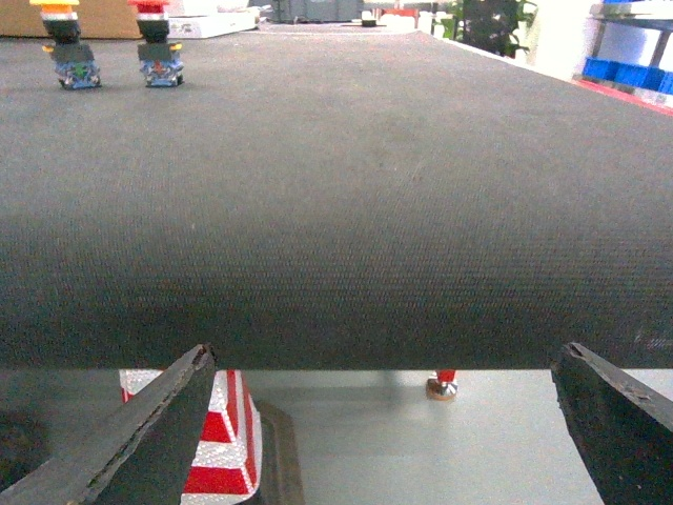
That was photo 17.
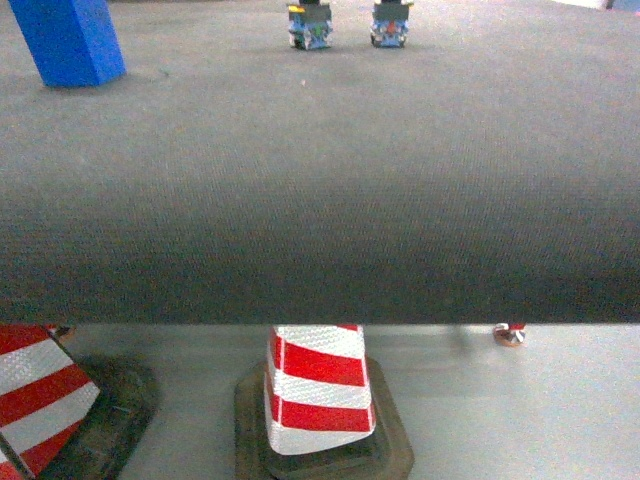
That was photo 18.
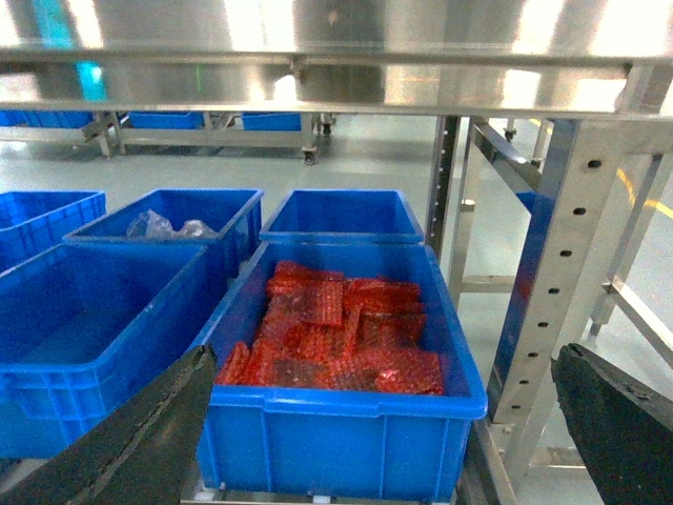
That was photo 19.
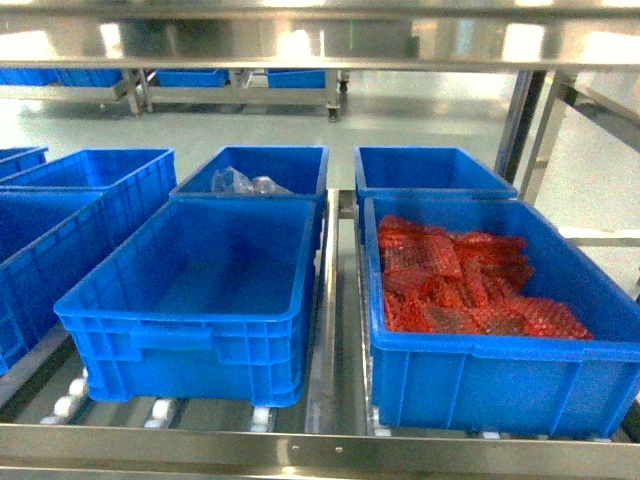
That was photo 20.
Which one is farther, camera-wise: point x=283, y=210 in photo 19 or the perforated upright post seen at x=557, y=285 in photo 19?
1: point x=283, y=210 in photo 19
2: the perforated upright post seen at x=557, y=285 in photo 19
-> 1
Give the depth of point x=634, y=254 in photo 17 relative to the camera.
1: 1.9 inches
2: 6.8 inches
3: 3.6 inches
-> 2
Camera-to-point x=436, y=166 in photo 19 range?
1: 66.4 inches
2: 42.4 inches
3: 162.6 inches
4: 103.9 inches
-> 2
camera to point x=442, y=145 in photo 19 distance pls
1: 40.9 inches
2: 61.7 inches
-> 1
